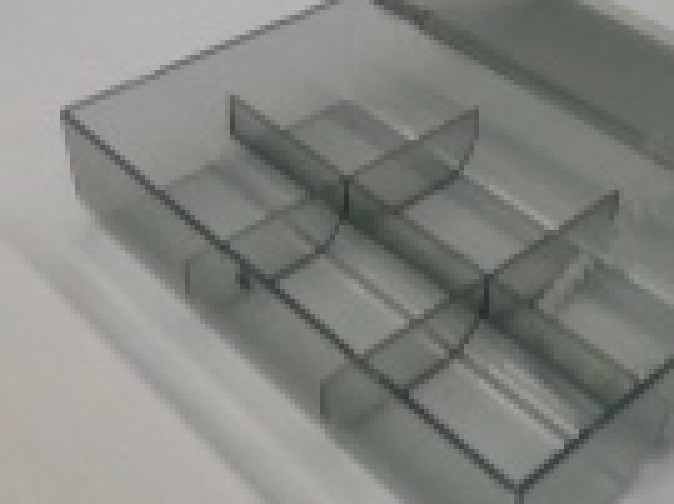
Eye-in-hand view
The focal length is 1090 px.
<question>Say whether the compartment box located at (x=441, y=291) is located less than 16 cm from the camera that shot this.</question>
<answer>Nope.</answer>
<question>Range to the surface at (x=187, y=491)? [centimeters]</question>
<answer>28</answer>
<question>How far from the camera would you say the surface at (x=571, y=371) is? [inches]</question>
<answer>12</answer>
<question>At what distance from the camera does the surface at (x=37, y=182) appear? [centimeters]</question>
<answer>37</answer>
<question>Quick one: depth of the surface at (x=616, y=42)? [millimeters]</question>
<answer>448</answer>
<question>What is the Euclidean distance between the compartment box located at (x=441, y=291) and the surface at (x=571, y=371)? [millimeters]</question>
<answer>45</answer>
